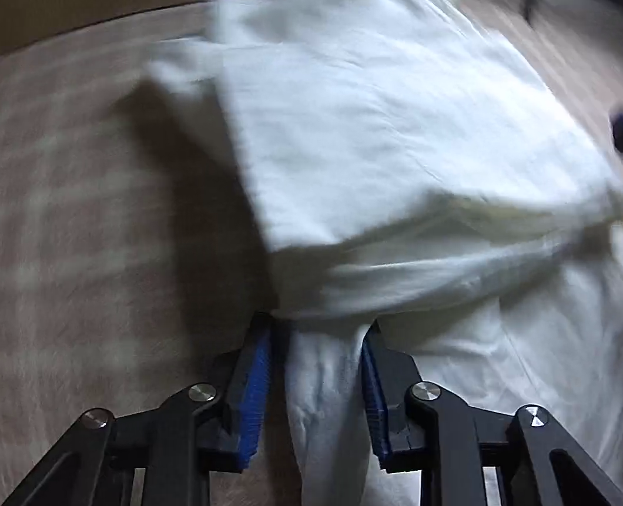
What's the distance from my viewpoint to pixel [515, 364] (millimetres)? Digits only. 126
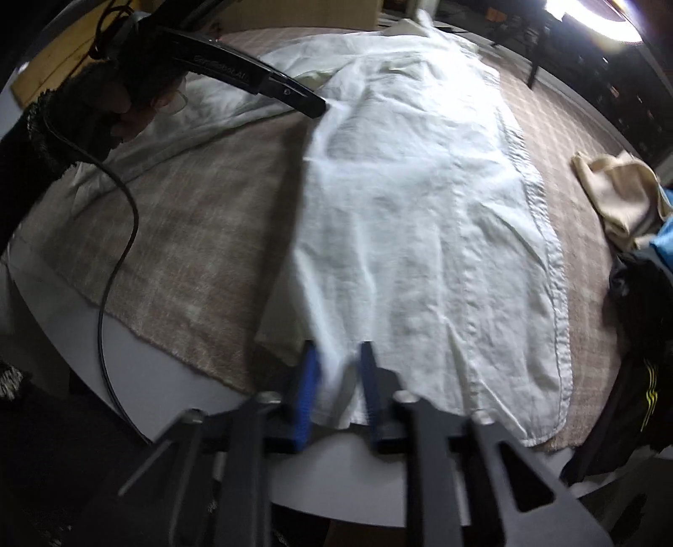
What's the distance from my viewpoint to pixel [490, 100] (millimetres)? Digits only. 219
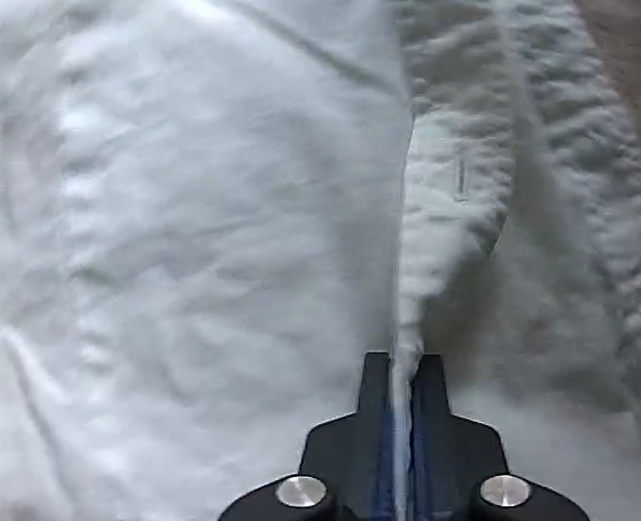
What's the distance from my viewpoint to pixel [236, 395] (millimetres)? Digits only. 123
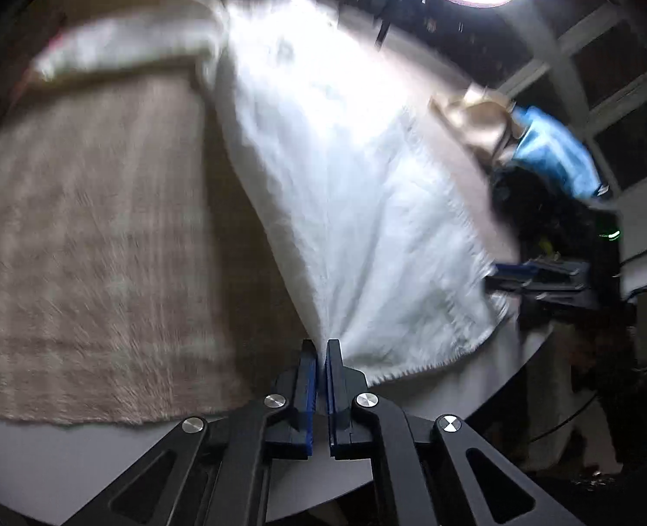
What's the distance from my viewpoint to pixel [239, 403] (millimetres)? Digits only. 117
